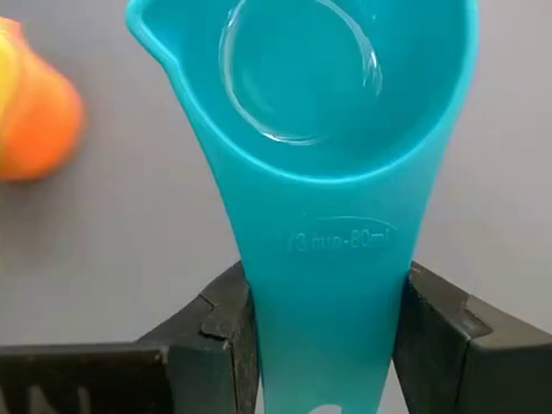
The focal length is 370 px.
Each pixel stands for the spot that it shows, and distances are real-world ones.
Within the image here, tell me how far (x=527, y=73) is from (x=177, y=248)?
0.799ft

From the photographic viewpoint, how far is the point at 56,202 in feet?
0.857

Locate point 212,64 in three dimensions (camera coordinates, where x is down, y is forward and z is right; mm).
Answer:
(-34, 90, -15)

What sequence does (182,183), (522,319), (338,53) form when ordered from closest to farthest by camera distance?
1. (338,53)
2. (522,319)
3. (182,183)

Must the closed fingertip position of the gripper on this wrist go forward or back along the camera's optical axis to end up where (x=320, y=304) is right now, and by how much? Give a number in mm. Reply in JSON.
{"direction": "back", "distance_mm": 23}

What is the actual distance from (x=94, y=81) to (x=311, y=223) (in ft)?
0.867

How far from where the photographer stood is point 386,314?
0.087 m

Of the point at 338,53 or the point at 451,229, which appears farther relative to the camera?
the point at 451,229

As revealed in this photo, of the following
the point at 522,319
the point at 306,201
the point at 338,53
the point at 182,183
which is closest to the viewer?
the point at 306,201

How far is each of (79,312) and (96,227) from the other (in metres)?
0.054

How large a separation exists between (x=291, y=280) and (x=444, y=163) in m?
0.173

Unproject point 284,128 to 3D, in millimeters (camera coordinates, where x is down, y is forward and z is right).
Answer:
(-21, 101, 2)

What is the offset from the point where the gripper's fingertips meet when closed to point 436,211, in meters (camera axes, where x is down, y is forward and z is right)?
(-0.016, 0.105, 0.077)

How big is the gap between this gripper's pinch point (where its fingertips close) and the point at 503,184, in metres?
0.157

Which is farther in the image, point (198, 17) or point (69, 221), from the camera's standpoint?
point (69, 221)

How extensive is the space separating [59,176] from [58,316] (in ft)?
0.309

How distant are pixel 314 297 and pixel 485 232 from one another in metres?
0.164

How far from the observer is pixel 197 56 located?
85 mm

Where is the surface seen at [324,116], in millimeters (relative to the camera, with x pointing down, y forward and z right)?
(-25, 102, 13)

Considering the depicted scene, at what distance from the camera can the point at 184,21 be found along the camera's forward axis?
0.270 ft

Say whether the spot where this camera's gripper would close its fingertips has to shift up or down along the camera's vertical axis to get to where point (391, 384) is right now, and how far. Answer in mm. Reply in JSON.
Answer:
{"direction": "down", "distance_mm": 77}

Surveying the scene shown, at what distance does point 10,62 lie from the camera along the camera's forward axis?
0.715 ft

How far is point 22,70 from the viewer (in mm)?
227

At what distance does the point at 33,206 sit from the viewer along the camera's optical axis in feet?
0.867

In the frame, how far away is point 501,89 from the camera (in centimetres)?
22.3

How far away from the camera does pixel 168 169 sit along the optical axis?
252 millimetres

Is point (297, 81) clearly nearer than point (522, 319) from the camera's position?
Yes
